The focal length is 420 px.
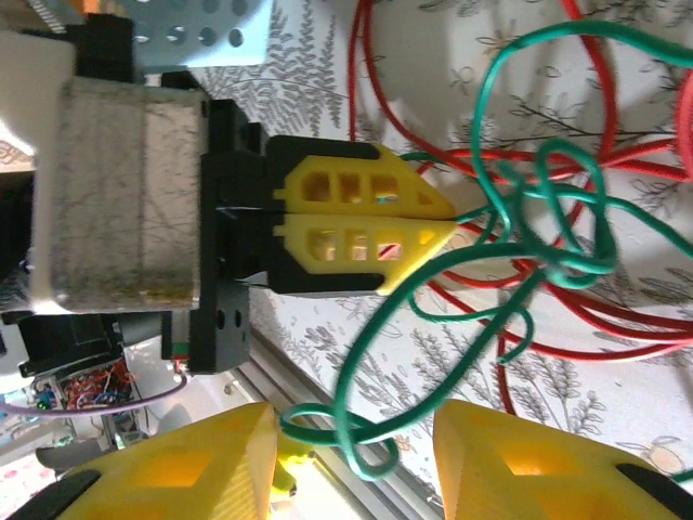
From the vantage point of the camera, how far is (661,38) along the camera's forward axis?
0.361ft

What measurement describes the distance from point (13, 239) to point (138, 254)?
0.11 metres

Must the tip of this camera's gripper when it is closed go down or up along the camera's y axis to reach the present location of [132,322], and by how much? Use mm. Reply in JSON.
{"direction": "down", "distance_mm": 28}

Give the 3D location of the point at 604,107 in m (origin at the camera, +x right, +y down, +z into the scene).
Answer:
(0.075, -0.045, 0.123)

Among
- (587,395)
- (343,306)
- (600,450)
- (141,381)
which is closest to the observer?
(600,450)

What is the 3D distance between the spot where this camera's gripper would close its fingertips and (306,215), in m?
0.07

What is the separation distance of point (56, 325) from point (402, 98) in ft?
1.20

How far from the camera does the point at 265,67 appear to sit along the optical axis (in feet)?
0.79

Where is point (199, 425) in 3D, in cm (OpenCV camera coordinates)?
(-2.8, 3.1, 7.8)

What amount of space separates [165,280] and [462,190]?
12.6 cm

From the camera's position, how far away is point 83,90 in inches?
2.80

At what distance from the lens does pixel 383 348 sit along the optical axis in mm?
228

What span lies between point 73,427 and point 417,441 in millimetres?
1304

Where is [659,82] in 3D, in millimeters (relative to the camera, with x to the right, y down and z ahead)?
(84, -48, 113)

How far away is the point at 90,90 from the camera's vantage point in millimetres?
71

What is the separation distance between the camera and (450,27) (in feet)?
0.50

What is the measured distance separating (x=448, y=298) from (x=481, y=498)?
0.408 ft

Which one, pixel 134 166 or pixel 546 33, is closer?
pixel 134 166

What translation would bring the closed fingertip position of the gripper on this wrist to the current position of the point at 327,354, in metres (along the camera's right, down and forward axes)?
(-0.015, 0.025, 0.179)

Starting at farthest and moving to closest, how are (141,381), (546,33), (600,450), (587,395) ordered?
1. (141,381)
2. (587,395)
3. (546,33)
4. (600,450)

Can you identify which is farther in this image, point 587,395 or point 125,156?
point 587,395

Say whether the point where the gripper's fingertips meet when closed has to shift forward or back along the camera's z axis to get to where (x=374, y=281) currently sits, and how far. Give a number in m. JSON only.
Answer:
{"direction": "forward", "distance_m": 0.047}

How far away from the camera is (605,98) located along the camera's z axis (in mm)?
121

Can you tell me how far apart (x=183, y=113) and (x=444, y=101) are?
11.5cm

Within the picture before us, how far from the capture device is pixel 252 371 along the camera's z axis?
1.215 ft

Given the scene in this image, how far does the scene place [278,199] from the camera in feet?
0.44

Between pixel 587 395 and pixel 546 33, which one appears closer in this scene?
pixel 546 33
